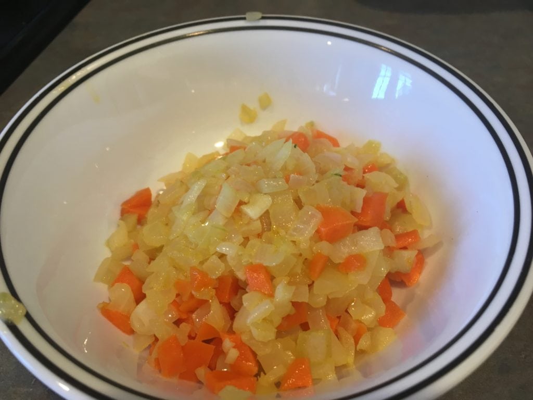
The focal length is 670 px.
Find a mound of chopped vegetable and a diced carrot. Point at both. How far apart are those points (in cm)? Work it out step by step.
Mound of chopped vegetable: pixel (265, 263), depth ~ 20.9 cm
Diced carrot: pixel (228, 380), depth ~ 19.9 cm
Offset in the image plane ~ 3.6 cm
Depth offset = 20.9 - 19.9 = 1.0 cm
Distance = sqrt(offset in the image plane**2 + depth offset**2) = sqrt(3.6**2 + 1.0**2) = 3.7 cm
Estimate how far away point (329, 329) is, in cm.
20.9
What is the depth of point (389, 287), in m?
0.23
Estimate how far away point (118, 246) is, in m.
0.24
